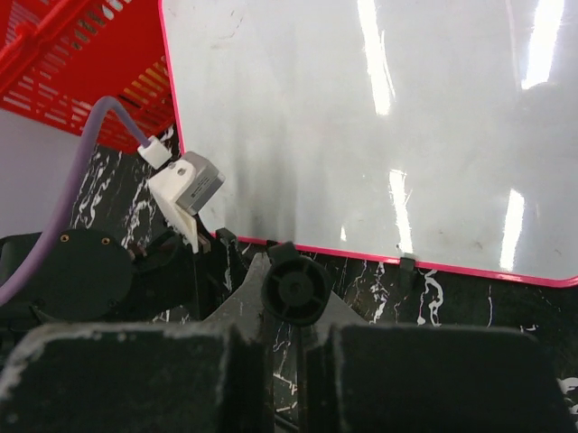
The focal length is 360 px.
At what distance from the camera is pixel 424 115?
27.8cm

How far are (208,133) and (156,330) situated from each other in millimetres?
403

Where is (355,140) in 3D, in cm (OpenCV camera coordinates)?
(5.6, -7.2, 31.7)

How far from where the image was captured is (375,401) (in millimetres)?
36

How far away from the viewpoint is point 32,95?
471 mm

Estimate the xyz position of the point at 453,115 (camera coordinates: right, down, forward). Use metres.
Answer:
(0.122, -0.080, 0.266)

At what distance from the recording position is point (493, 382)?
1.30 inches

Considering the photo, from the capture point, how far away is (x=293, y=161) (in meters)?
0.358

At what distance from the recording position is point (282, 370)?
0.381 metres

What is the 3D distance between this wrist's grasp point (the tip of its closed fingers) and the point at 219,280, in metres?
0.170

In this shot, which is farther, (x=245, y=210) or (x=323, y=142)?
(x=245, y=210)

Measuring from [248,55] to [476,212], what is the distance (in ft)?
0.846

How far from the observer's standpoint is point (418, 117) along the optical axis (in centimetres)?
28.2

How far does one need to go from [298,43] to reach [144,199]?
0.394 metres

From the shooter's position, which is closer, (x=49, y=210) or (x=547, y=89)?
(x=547, y=89)

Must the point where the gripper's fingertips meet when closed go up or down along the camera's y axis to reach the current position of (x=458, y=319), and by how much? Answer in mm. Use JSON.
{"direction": "down", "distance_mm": 69}

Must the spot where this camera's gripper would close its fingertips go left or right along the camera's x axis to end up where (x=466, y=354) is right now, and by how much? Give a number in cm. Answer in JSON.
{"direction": "right", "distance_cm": 1.9}

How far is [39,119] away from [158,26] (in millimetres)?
228

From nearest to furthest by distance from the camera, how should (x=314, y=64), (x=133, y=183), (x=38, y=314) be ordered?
1. (x=38, y=314)
2. (x=314, y=64)
3. (x=133, y=183)

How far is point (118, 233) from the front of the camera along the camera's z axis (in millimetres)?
600

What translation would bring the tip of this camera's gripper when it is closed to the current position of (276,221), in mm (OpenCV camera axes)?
(-16, -18, 242)

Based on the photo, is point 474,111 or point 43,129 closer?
point 474,111

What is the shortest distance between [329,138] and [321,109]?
27 mm

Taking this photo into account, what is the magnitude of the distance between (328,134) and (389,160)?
0.063m

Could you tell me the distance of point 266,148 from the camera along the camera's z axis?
373mm

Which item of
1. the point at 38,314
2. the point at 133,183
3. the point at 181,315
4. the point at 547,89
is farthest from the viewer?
the point at 133,183

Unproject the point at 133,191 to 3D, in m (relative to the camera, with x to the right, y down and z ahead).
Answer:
(-0.279, -0.050, 0.616)
